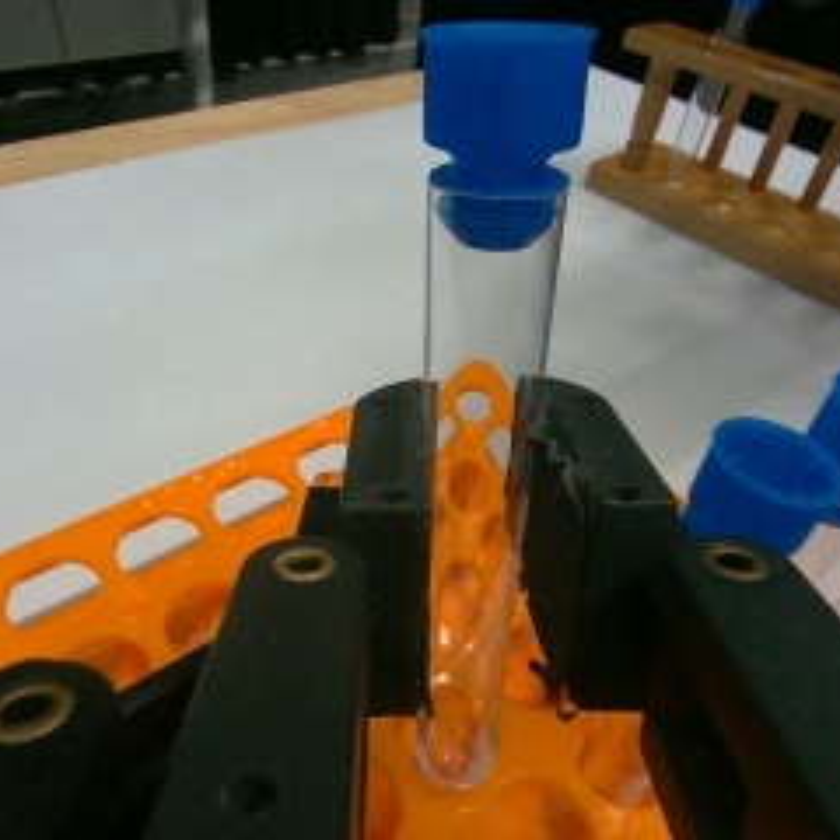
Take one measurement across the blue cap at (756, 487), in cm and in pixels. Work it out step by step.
Real size ≈ 1.4 cm
Endpoints: (704, 464), (822, 518)
Apparent size = √((822 − 704)² + (518 − 464)²) = 130 px
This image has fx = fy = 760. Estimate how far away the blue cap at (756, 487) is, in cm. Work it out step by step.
Depth = focal length × real size / apparent size = 760 × 1.4 / 130 = 8.2 cm
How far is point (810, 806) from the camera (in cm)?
4.8
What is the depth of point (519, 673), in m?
0.14
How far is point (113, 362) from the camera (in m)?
0.28
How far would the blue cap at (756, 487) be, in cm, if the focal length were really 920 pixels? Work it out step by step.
Depth = focal length × real size / apparent size = 920 × 1.4 / 130 = 9.9 cm
